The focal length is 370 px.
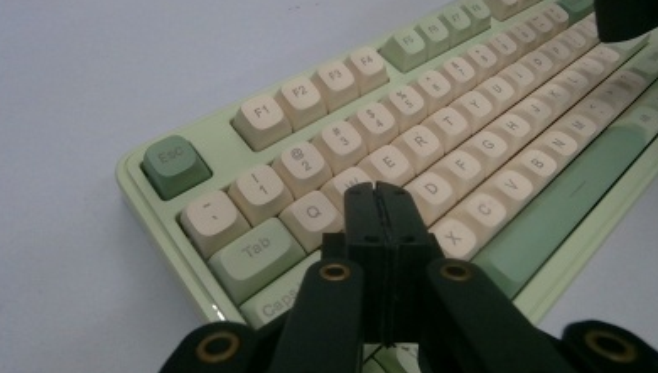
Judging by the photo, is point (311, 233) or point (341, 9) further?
point (341, 9)

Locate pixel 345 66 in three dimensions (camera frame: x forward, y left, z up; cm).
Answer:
(16.4, -0.7, 5.3)

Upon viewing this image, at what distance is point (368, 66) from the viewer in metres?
0.17

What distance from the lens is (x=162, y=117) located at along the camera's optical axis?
0.19 meters

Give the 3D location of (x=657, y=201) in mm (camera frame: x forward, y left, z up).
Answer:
(183, -168, -8)

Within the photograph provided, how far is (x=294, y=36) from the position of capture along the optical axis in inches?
9.48

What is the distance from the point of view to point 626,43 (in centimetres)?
21.1

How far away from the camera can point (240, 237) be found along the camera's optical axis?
0.12 meters

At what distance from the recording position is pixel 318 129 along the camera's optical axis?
155 millimetres

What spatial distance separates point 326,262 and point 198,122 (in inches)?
4.04

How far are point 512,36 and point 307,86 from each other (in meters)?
0.12

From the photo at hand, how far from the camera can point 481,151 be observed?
15.3cm

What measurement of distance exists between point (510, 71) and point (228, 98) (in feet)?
0.49

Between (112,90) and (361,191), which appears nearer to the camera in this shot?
(361,191)

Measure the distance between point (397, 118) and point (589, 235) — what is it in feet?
0.29

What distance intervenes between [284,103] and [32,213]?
0.12 m

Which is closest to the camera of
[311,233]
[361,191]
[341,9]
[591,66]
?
[361,191]

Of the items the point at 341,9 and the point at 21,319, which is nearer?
the point at 21,319

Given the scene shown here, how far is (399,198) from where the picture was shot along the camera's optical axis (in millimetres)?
93

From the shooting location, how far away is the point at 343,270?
72 millimetres

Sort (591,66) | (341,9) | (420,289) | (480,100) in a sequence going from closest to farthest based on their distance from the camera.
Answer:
(420,289), (480,100), (591,66), (341,9)

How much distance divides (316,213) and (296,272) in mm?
22

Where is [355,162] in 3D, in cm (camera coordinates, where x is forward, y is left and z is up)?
(14.6, -1.0, 0.9)
